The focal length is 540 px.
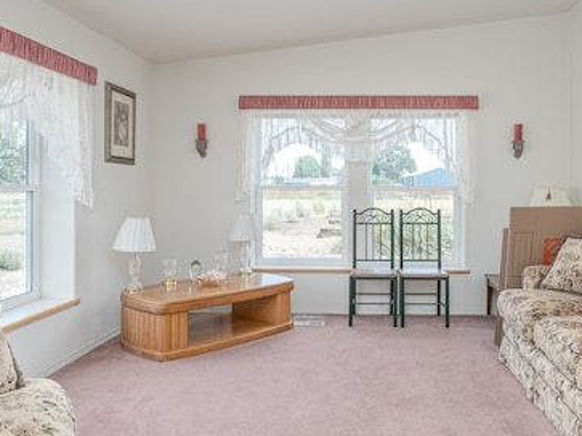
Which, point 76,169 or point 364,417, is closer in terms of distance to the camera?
point 364,417

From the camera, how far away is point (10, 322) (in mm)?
3206

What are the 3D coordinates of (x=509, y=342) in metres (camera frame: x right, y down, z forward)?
(1.32, 0.75, 3.20)

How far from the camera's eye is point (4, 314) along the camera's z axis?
11.3 ft

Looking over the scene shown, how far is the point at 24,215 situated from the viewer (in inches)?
146

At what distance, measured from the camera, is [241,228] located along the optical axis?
14.5 feet

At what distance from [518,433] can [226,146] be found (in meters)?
3.29

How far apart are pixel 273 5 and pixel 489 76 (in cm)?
203

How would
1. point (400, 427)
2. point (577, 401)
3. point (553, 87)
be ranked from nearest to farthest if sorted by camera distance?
point (577, 401)
point (400, 427)
point (553, 87)

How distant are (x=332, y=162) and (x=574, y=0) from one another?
7.87 feet

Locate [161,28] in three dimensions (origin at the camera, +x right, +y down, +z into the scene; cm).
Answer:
(-89, -133, 386)

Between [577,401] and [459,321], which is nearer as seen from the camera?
[577,401]

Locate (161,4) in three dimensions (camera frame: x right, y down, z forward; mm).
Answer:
(-784, -1318, 3376)

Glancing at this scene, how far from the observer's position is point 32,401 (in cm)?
192

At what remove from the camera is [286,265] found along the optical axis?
16.1 feet

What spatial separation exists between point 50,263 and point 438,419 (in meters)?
2.66

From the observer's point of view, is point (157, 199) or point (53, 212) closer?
point (53, 212)

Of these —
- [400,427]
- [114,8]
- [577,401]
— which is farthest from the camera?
[114,8]

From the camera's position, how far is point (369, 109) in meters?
4.56

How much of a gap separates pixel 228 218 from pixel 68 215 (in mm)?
1415

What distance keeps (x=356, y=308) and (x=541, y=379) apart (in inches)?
87.6

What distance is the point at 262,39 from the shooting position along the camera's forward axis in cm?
432

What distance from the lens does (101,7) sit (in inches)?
134
